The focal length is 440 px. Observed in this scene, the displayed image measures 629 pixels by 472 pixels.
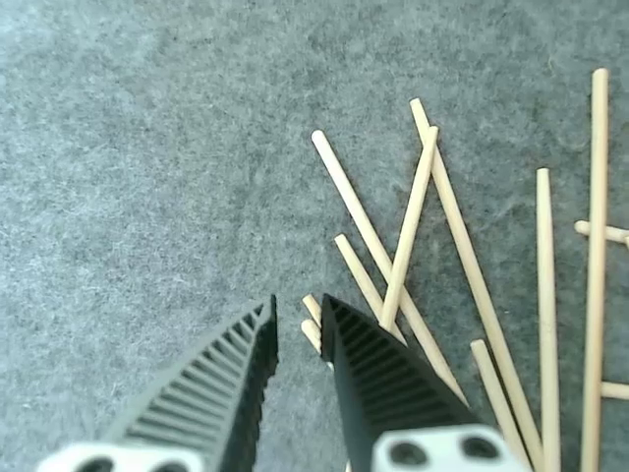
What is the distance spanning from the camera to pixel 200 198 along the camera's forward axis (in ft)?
0.641

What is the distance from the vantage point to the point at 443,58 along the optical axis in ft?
0.659

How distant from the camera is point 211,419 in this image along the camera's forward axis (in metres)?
0.083

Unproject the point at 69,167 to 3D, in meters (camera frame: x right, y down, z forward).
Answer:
(-0.109, -0.031, 0.200)

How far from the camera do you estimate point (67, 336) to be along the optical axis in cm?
18.9

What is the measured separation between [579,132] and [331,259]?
12.1cm

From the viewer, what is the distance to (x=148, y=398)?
8.8cm

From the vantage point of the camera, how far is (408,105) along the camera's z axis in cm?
19.8

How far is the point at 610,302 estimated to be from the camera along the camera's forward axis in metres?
0.183

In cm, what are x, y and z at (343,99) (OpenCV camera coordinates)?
(1.4, -6.1, 19.9)

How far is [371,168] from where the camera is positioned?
19.5cm

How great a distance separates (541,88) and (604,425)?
143 mm

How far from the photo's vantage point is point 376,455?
7.3cm

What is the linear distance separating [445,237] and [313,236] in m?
0.057

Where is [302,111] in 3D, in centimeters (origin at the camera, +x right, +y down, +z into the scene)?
(-0.5, -5.6, 19.9)

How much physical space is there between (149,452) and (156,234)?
0.133m

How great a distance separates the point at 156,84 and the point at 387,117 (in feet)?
0.348

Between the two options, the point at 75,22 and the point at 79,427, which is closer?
the point at 79,427

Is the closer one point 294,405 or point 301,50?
point 294,405

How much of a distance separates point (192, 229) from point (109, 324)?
53mm
